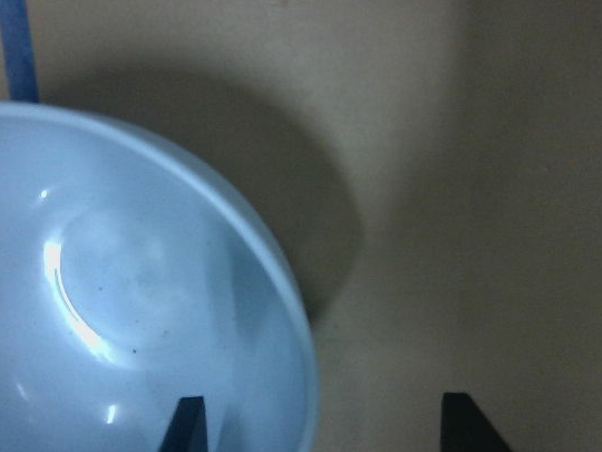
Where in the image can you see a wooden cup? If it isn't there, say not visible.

not visible

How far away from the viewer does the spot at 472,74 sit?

6.0 in.

